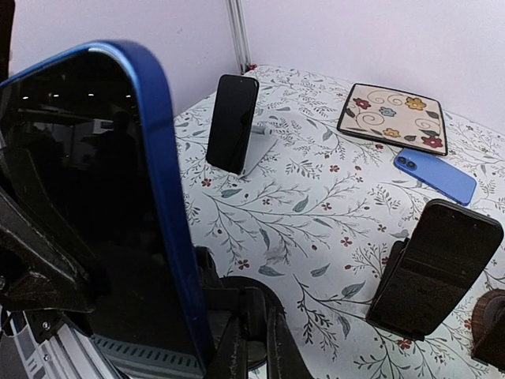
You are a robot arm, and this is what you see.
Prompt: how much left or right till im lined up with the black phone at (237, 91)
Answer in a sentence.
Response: The left-right offset of the black phone at (237, 91) with respect to the end effector is 2.3 centimeters to the left.

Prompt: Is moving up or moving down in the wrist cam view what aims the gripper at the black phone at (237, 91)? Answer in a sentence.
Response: To face the black phone at (237, 91) head-on, the arm should shift in its camera frame up.

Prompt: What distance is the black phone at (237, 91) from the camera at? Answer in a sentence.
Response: Along the camera's viewing axis, the black phone at (237, 91) is 37.9 centimeters out.

